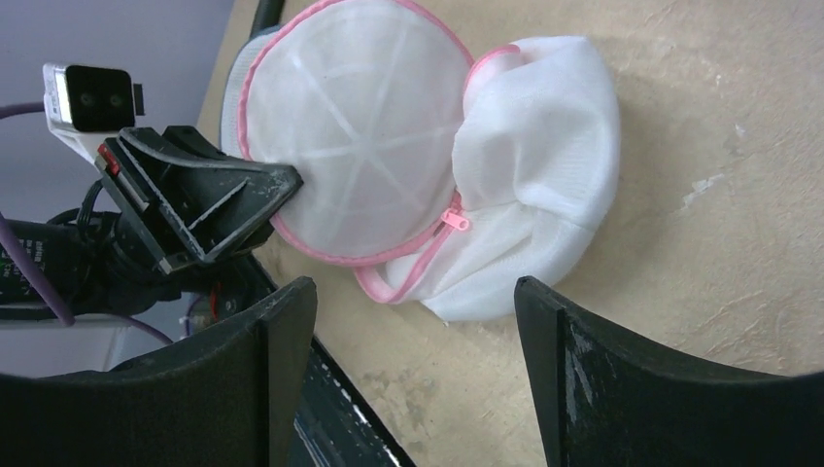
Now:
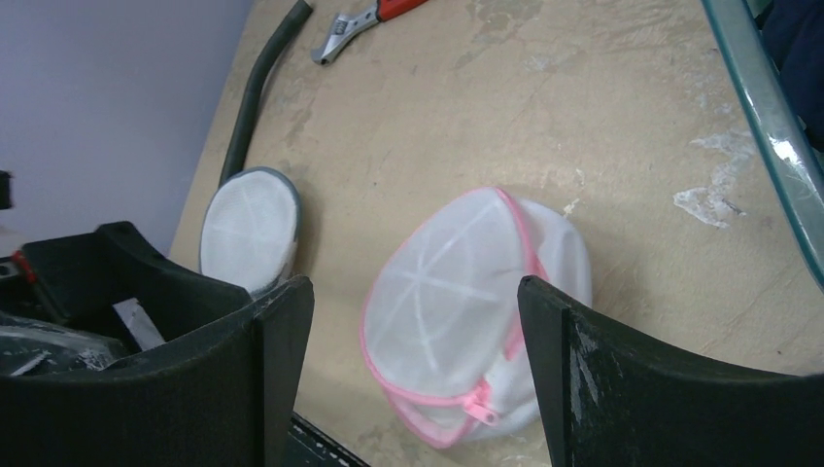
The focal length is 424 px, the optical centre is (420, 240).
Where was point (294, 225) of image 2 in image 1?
hidden
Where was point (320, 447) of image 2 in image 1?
[325, 369]
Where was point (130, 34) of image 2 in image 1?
out of view
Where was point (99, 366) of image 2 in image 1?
moved
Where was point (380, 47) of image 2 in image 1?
out of view
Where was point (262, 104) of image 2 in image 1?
out of view
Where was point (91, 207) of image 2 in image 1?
[117, 43]
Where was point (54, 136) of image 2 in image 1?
out of view
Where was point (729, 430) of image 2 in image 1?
on the gripper
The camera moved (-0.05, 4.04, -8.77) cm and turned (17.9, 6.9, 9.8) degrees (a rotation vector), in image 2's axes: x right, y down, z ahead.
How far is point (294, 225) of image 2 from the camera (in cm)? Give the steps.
Match in image 1: hidden, so can't triangulate
Depth by eye ≈ 45.0 cm
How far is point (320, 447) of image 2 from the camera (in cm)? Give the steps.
Match in image 1: (325, 369)
Lens distortion: small
Corrected for the turn = (325, 369) rotated by (-17.9, -6.9, -9.8) degrees = (289, 567)
Disparity in y = 567 − 447 = 120 px
Pixels from centre = 567 − 240 = 327 px
Depth = (focal length × move down − pixels from centre × move ahead) ÷ disparity = (424 × 4.04 − 327 × (-8.77)) ÷ 120 = (1712.96 − (-2867.79)) ÷ 120 = 4580.75 ÷ 120 = 38.2 cm
